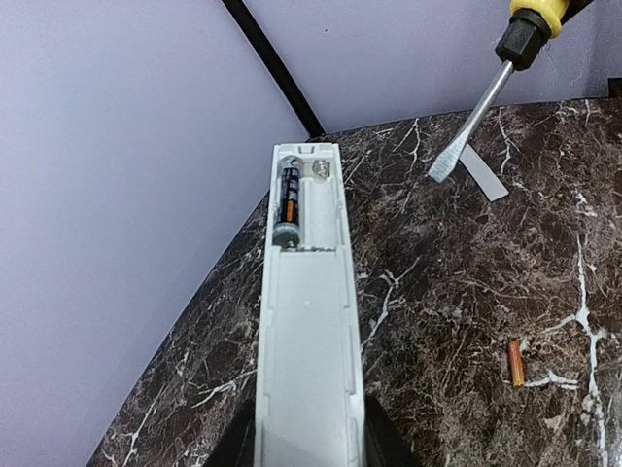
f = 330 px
In this image, the depth of the surface at (549,452) is roughly 6.8 inches.
As for the surface at (490,355) and the surface at (166,103), the farther away is the surface at (166,103).
The surface at (422,181) is at a depth of 19.1 inches.
